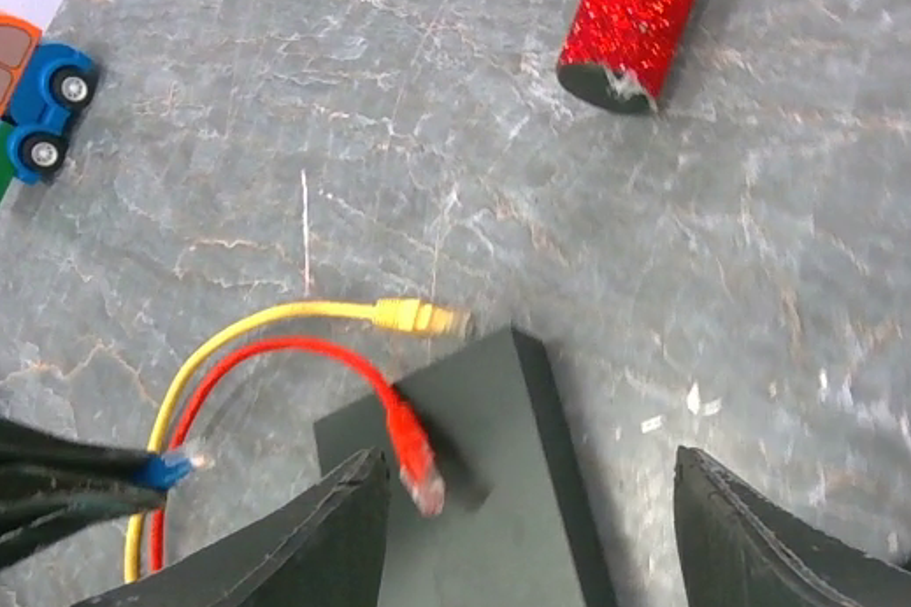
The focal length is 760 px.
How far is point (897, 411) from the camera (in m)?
0.23
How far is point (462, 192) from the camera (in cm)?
32.9
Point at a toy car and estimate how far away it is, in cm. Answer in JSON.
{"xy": [6, 100], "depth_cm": 48.3}
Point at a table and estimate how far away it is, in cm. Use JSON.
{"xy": [885, 216], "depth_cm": 23.9}
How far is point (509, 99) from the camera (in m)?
0.33
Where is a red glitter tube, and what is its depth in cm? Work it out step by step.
Pixel: (638, 25)
Edges: (580, 2), (682, 39)
Size in the image = √((682 - 580)² + (39 - 2)²) = 109 px
Physical size ≈ 3.9 cm
Distance from the camera = focal length · physical size / size in the image = 760 · 3.9 / 109 = 27.2 cm
